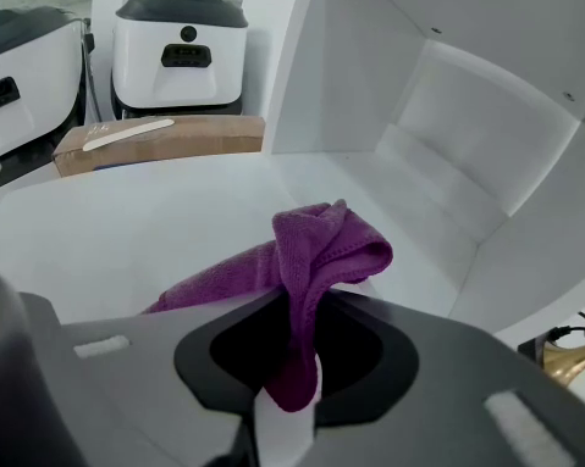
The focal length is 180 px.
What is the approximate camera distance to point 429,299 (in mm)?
141

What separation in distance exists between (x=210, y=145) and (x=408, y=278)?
18.92 inches

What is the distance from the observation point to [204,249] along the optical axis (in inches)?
5.49

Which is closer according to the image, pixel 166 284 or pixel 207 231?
pixel 166 284

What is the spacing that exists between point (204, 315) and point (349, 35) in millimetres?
263

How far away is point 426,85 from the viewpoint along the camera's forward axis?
20.1 centimetres

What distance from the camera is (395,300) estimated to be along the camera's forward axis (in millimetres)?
136

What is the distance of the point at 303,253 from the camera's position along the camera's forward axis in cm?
10.0

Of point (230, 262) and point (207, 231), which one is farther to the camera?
point (207, 231)

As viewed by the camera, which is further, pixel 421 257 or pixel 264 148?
pixel 264 148

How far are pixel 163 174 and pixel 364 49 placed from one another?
10.71 inches

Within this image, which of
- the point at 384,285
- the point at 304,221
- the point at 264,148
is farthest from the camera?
the point at 264,148

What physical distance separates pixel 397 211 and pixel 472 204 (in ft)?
0.447

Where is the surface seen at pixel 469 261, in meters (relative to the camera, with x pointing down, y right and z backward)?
(0.045, 0.218, -0.178)

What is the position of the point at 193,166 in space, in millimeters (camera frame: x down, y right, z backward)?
(-73, -115, -189)

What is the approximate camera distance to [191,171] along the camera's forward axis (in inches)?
7.23

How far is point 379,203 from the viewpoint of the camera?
20.9 cm

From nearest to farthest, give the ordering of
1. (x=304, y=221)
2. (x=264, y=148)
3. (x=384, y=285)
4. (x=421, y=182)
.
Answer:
(x=304, y=221), (x=384, y=285), (x=264, y=148), (x=421, y=182)

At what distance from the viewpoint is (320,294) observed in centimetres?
9.7

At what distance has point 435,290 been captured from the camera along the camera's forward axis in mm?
147

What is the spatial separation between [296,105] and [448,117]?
0.248 meters

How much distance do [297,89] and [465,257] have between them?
0.286 m

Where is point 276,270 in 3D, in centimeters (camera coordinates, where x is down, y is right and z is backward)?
(2.1, -0.9, -10.5)
